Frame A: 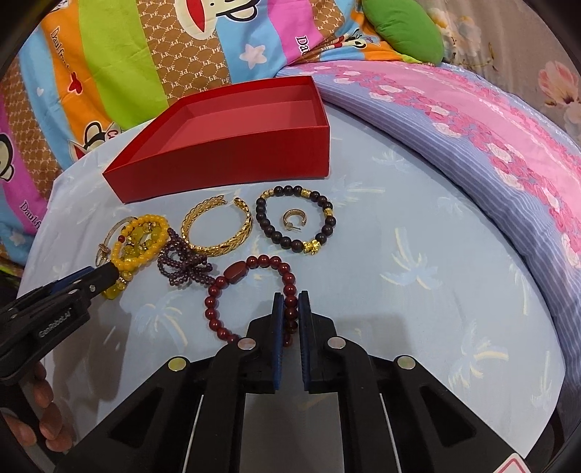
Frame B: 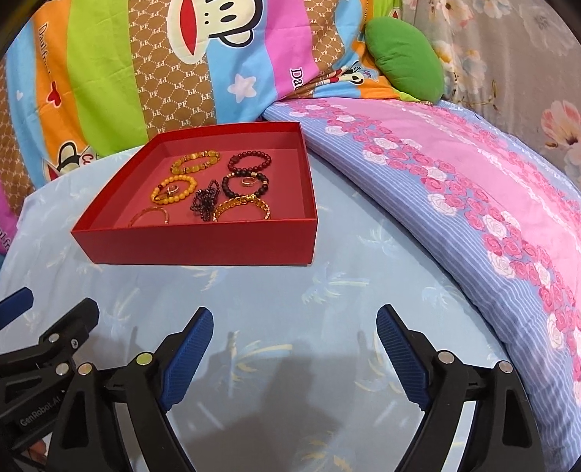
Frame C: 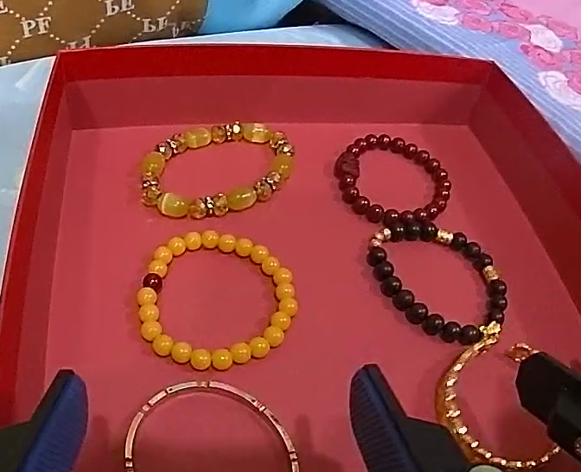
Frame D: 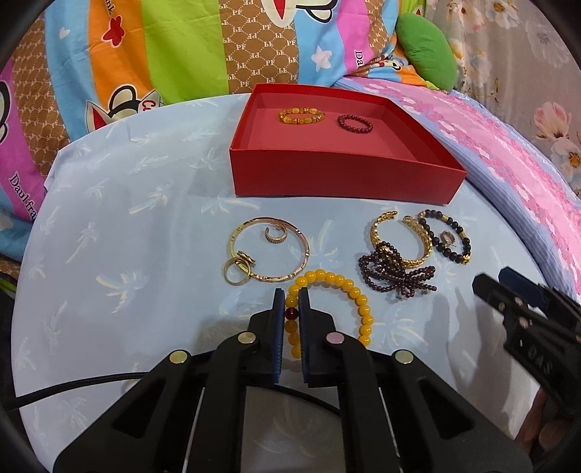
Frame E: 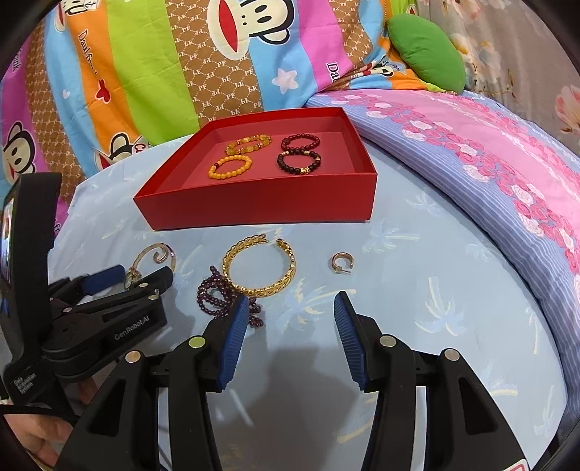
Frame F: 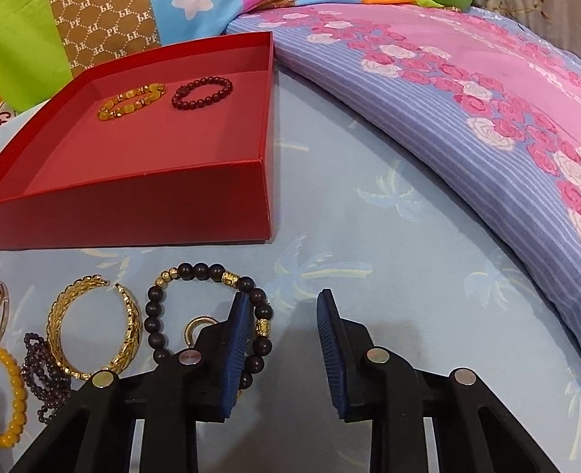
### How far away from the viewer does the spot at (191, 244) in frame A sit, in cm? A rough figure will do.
16 cm

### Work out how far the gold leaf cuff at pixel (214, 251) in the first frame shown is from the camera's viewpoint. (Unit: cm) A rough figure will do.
15 cm

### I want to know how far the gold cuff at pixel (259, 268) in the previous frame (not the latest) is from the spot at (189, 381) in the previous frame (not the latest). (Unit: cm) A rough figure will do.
13 cm

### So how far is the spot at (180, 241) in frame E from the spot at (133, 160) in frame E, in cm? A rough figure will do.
34 cm

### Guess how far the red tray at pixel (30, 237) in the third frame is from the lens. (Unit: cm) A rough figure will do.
17 cm

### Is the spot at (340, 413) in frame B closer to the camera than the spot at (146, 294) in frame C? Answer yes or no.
yes

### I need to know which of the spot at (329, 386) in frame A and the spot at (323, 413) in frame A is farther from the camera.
the spot at (323, 413) in frame A

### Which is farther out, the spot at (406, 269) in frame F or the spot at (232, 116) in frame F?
the spot at (232, 116) in frame F

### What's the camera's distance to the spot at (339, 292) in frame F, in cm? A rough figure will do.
13 cm

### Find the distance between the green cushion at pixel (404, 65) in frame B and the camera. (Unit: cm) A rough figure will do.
52 cm

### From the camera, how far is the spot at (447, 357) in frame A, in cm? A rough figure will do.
9 cm

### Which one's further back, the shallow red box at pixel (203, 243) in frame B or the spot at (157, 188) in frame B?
the spot at (157, 188) in frame B

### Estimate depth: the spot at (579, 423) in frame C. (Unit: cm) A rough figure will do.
12 cm

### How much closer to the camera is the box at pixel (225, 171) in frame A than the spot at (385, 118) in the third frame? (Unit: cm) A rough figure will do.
11 cm

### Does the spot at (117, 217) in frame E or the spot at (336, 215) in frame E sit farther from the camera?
the spot at (117, 217) in frame E

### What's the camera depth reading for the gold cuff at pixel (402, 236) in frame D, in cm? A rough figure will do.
18 cm

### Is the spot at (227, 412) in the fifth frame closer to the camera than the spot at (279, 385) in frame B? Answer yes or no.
yes

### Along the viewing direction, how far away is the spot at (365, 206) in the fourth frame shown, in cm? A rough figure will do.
20 cm

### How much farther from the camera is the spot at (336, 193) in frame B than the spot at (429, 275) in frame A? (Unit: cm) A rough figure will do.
15 cm

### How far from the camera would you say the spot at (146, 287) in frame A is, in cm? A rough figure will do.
14 cm

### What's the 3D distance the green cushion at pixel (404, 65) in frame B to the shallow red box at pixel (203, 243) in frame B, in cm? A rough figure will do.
77 cm

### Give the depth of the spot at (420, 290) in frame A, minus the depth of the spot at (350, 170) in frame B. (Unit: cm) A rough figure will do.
-15 cm

